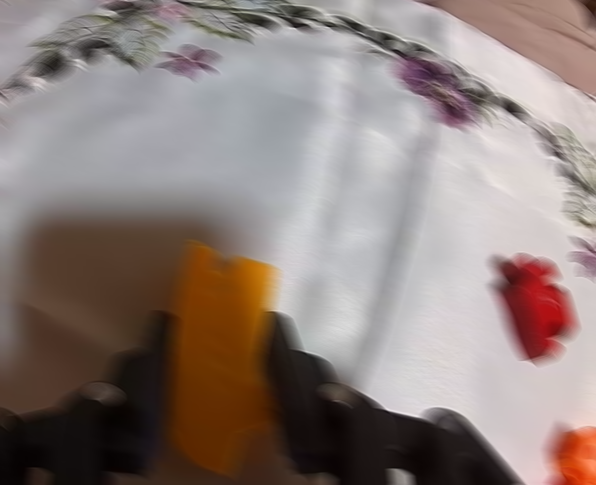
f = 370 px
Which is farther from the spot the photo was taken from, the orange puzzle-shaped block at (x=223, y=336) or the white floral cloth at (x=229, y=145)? That would be the white floral cloth.
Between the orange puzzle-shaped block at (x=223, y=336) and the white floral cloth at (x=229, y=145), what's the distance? 3.5 inches
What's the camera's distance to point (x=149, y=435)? It's roughly 2.7 inches from the lens.
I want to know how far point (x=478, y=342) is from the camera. About 5.6 inches from the camera.
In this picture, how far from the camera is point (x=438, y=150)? 7.2 inches, roughly.
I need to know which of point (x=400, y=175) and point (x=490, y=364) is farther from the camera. I think point (x=400, y=175).
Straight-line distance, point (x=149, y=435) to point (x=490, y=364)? 5.4 inches or so.
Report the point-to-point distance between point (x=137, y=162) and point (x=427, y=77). 7.2 inches
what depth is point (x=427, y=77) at It's about 8.3 inches away.
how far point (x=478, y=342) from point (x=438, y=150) roughly 3.9 inches
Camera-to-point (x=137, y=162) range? 5.6 inches, roughly.
